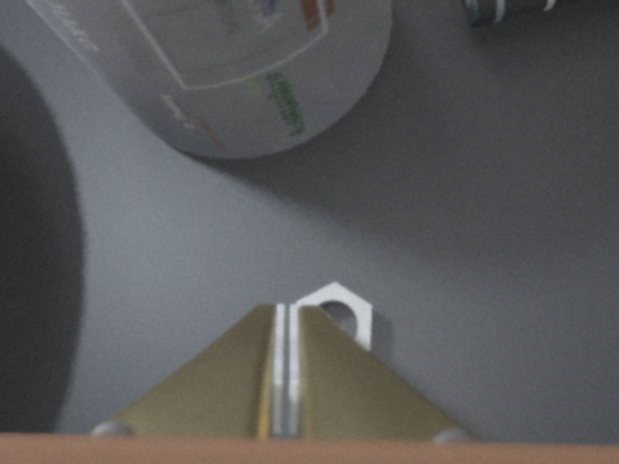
distance from the nut at pixel (350, 300) to the surface at (219, 137) is roughly 5 cm
The camera depth at the surface at (569, 130) is 14 cm.
The nut at pixel (350, 300) has a depth from the camera of 13 cm.
Between the surface at (3, 242) and the surface at (219, 137), the greater distance from the camera belongs to the surface at (3, 242).
The surface at (614, 230) is at a depth of 13 cm.
The camera sees the surface at (89, 365) at a depth of 14 cm.
As far as I can tell, the surface at (9, 324) is 15 cm from the camera.
